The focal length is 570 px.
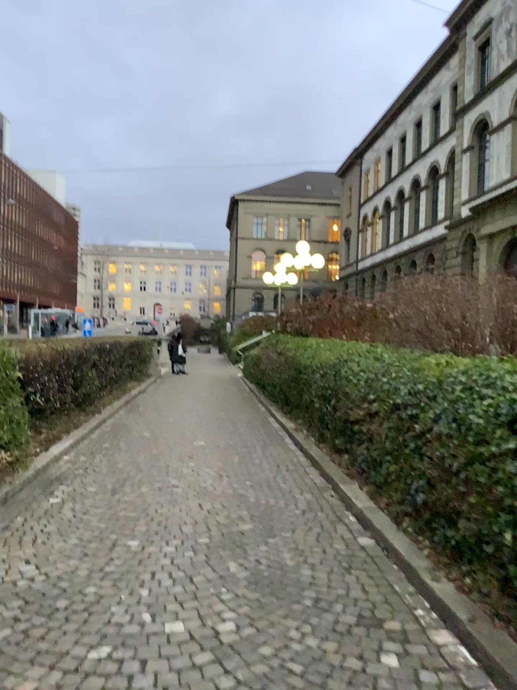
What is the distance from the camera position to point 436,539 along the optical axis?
3.57 m

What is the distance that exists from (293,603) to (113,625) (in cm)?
94

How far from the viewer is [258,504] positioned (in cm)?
480

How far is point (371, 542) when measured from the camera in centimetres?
400

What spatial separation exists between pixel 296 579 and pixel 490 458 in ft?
4.36

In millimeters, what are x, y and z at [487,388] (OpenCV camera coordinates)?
(1516, 334, 3758)

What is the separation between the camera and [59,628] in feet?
9.15

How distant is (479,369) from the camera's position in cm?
421

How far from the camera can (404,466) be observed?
4.37m

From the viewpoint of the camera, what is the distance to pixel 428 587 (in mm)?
3174

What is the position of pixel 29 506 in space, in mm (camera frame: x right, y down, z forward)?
(-1890, 1403, 4730)

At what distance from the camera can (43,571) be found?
3453 millimetres

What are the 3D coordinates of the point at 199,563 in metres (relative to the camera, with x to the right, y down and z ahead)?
(-0.36, 1.41, 3.56)

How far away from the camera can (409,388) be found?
4.64 m

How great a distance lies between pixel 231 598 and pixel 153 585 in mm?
478
